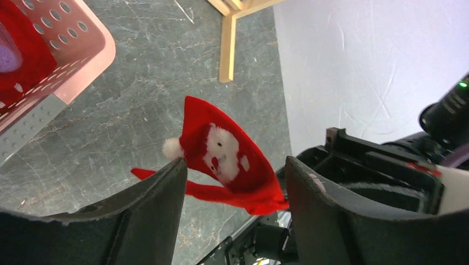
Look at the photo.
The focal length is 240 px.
For the pink basket located at <77, 37>, what's the left/right correction for the gripper?
Options: 12.5 cm right | 12.5 cm left
12.5 cm left
Looking down the gripper's axis, how far ahead of the tips is the pink basket located at <77, 37>?
Options: 6.5 cm | 2.9 cm | 9.9 cm | 4.3 cm
9.9 cm
